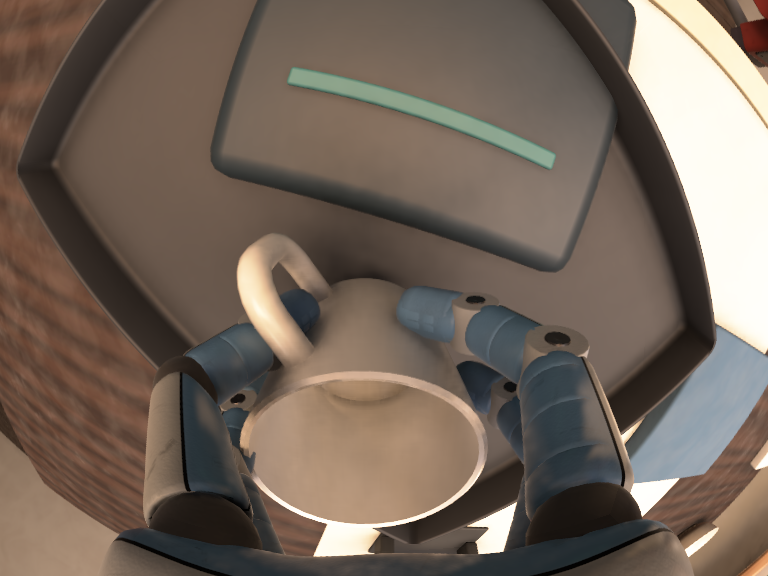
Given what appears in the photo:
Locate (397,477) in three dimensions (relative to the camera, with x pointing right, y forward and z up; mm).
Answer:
(6, 135, -86)

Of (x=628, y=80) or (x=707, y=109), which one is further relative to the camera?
(x=707, y=109)

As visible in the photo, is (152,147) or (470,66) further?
(152,147)

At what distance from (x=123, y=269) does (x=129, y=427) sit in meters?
0.192

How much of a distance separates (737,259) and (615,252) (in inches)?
7.05

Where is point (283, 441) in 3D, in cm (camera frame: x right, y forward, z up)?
(-4.3, 12.8, -6.6)

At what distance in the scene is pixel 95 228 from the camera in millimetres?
180

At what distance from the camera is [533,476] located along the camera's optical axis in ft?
0.151

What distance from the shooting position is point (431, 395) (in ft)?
0.531

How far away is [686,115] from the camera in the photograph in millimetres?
151

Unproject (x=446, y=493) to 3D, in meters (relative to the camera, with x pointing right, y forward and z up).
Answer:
(0.024, 0.113, -0.081)

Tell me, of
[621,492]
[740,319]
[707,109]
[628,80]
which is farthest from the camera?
[740,319]

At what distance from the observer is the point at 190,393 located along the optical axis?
0.063 metres

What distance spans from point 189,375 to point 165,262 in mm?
159

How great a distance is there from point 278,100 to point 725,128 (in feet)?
1.108

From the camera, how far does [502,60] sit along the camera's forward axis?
0.437ft

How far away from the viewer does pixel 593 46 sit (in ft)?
0.383

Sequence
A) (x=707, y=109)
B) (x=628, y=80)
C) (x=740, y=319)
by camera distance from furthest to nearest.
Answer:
(x=740, y=319)
(x=707, y=109)
(x=628, y=80)

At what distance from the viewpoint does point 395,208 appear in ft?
0.536

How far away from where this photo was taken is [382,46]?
13.3cm

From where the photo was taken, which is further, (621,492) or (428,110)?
(428,110)

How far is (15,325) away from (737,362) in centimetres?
81.8

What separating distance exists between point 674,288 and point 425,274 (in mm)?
204
